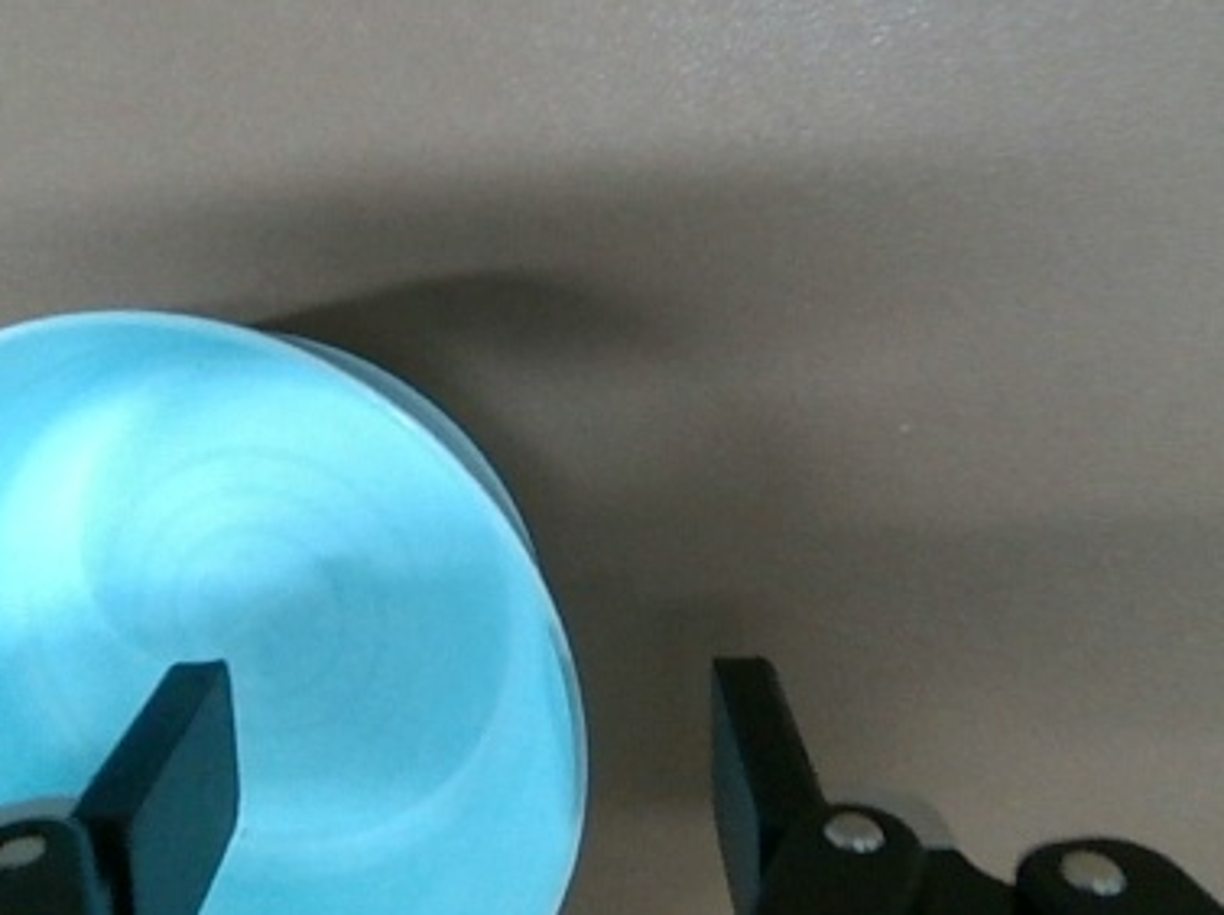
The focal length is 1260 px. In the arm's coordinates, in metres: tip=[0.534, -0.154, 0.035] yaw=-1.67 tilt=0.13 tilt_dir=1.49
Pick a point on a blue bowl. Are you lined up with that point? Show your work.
Blue bowl: at (89, 501)
Going straight down, the gripper lands at: (515, 642)
Offset right in the image ~ -0.068 m
Offset up in the image ~ 0.022 m
Image right, in the arm's axes = (cos(yaw), sin(yaw)) = (cos(-1.67), sin(-1.67)) = (-0.099, -0.995)
Image up, in the arm's axes = (-sin(yaw), cos(yaw)) = (0.995, -0.099)
Move = offset right * image right + offset up * image up = -0.068 * (-0.099, -0.995) + 0.022 * (0.995, -0.099) = (0.029, 0.065) m
Goal = tip + move = (0.534, -0.154) + (0.029, 0.065) = (0.563, -0.089) m
Length of the move = sqrt(0.029**2 + 0.065**2) = 0.071 m
Lined up (within 0.02 m)? 0.071 >= 0.02, so no
